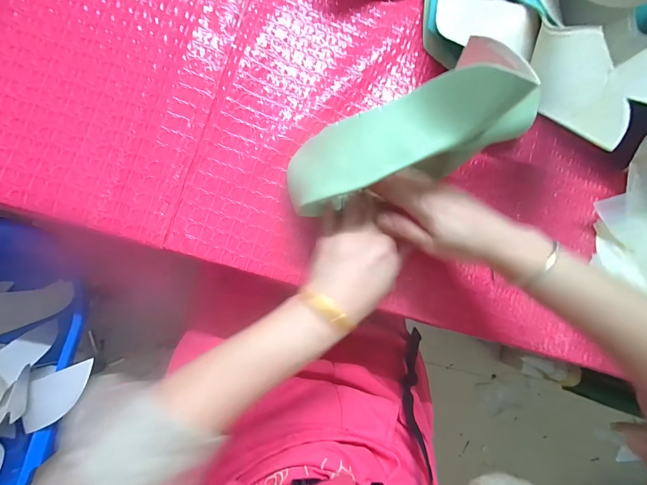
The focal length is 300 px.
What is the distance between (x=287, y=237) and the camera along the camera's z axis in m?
0.311

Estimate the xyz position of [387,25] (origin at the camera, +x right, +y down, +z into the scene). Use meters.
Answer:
(0.072, -0.247, 0.341)

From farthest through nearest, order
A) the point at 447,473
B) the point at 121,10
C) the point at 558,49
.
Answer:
the point at 447,473, the point at 121,10, the point at 558,49

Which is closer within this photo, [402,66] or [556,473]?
[402,66]

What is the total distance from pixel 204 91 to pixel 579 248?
46.2 cm

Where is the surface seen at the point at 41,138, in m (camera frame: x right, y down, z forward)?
(-0.272, -0.101, 0.288)

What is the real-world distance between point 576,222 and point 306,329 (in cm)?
35.3

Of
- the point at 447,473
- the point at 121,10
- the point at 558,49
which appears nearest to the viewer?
the point at 558,49

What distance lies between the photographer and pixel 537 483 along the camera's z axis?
3.835ft

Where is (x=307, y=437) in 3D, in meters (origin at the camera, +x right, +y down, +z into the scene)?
(-0.017, 0.210, 0.322)

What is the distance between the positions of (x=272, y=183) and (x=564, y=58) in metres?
0.288

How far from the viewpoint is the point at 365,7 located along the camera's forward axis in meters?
0.344

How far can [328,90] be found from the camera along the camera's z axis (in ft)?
1.066

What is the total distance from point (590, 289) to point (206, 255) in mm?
329

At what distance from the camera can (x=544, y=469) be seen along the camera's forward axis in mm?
1150

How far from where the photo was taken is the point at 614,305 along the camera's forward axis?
8.72 inches

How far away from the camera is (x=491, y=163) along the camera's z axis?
35.0 cm

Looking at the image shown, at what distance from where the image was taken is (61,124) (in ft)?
0.955

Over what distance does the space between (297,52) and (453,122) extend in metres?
0.209

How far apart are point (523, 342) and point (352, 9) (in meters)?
0.426

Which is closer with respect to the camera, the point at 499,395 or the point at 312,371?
the point at 312,371

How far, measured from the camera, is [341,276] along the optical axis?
9.72 inches

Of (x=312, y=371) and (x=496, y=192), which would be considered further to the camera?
(x=312, y=371)
